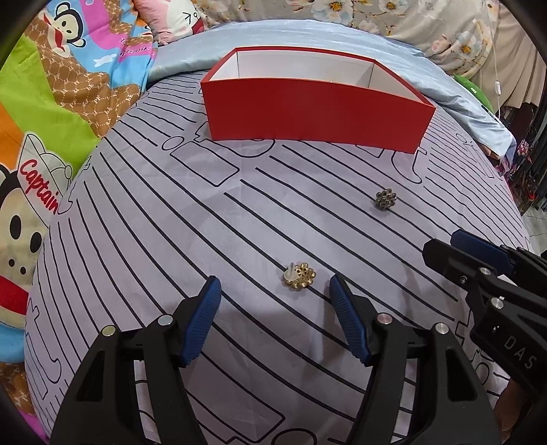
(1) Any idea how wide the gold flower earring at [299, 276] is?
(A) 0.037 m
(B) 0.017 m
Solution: B
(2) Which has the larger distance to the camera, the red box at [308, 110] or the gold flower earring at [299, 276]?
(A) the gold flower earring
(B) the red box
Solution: B
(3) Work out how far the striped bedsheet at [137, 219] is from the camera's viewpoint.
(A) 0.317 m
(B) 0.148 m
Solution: B
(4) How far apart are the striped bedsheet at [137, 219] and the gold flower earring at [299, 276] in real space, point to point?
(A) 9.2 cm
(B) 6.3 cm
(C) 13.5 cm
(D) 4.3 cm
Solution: C
